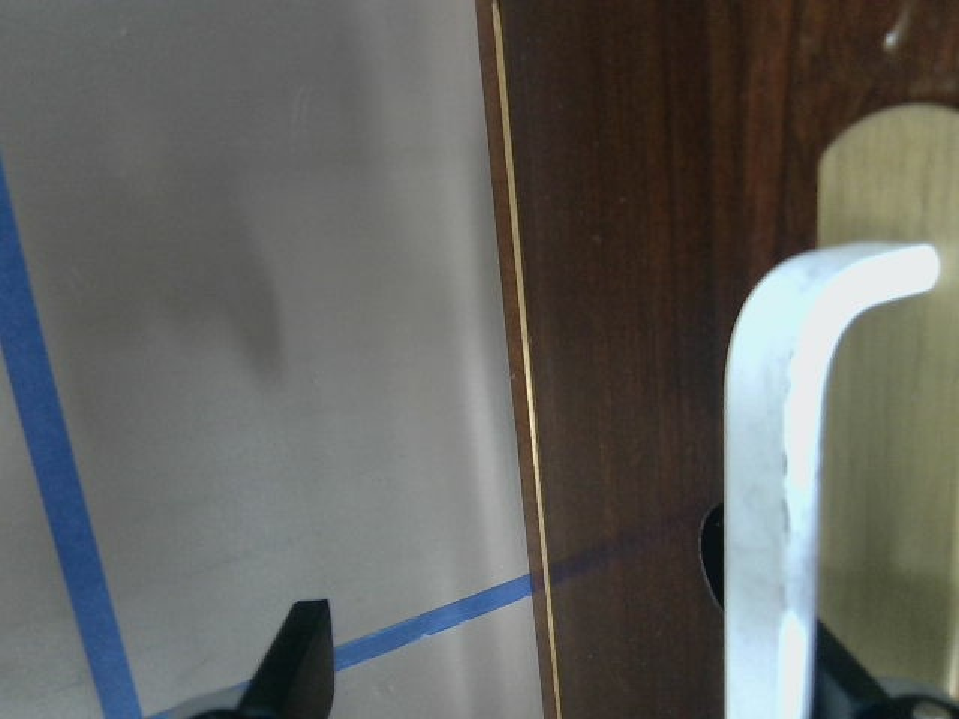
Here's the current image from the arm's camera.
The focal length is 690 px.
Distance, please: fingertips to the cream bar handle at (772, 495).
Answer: approx 7.0 cm
